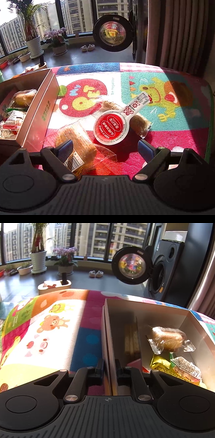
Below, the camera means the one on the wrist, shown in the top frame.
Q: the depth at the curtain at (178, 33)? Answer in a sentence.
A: In this image, the depth of the curtain at (178, 33) is roughly 39.4 cm.
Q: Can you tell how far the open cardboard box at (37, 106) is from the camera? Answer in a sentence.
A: From where the picture was taken, the open cardboard box at (37, 106) is about 20.2 cm away.
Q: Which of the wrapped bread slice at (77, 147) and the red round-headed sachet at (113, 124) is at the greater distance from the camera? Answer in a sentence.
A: Comparing the red round-headed sachet at (113, 124) and the wrapped bread slice at (77, 147), the more distant object is the red round-headed sachet.
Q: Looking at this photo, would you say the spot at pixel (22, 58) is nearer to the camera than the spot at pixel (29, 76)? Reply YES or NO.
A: NO
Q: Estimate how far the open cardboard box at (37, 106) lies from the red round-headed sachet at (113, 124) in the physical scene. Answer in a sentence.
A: The actual distance between the red round-headed sachet at (113, 124) and the open cardboard box at (37, 106) is close to 14.3 cm.
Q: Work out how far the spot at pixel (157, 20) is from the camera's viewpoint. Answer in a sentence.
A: The estimated depth of the spot at pixel (157, 20) from the camera is 38.5 cm.
